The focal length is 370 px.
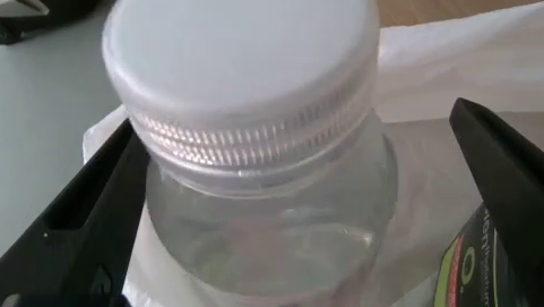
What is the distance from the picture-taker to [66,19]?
1.599 m

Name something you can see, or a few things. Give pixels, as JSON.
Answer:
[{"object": "bottle", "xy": [255, 156]}]

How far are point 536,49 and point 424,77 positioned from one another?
55mm

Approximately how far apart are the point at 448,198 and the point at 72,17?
180.0 cm

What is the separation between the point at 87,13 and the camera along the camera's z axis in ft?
5.354

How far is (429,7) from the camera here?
1.114ft

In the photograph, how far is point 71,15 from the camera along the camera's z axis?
1.594 m

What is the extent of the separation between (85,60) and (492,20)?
1.574m

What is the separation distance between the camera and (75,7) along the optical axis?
1.574 metres

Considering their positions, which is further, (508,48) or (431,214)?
(431,214)

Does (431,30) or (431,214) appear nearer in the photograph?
(431,30)

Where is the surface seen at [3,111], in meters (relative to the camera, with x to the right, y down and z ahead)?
(-0.999, -0.157, 1.378)

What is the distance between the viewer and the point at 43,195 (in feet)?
3.774

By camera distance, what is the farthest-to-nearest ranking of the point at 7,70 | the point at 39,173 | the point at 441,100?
1. the point at 7,70
2. the point at 39,173
3. the point at 441,100

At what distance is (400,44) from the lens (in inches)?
7.58

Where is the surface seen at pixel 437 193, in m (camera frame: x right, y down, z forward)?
(0.105, 0.025, 0.235)

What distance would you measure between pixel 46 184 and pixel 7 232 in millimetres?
169

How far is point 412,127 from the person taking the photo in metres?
0.240
